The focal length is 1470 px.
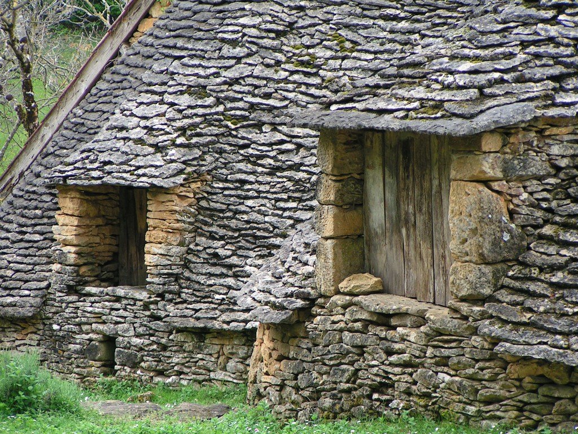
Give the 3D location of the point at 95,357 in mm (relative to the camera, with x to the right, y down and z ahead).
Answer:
(-2518, 1827, 19156)

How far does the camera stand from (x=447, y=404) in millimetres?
11187

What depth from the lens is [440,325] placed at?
1120cm

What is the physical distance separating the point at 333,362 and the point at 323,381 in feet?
0.84

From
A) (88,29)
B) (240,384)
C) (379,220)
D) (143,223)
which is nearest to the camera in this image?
(379,220)

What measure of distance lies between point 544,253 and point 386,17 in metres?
8.08

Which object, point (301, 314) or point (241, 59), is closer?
point (301, 314)

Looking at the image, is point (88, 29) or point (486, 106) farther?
point (88, 29)

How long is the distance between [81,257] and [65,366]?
1464mm

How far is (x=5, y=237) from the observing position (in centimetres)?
2066

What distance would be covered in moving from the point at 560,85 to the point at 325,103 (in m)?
2.96

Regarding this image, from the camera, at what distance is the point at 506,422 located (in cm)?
1051

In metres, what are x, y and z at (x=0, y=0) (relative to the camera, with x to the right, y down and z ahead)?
(-5.14, -3.85, 26.17)

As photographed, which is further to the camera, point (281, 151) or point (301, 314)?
point (281, 151)

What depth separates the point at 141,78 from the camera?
19172mm

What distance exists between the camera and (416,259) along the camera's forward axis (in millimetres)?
12305

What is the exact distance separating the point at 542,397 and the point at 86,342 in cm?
1005

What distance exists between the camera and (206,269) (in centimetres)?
1770

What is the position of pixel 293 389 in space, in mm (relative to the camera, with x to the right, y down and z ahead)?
(45, 1615, 13773)

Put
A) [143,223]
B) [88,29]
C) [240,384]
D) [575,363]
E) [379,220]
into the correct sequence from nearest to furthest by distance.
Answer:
1. [575,363]
2. [379,220]
3. [240,384]
4. [143,223]
5. [88,29]

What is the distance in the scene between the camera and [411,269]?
12398 millimetres

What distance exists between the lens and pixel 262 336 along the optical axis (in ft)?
48.8

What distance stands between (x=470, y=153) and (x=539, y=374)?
1674 mm
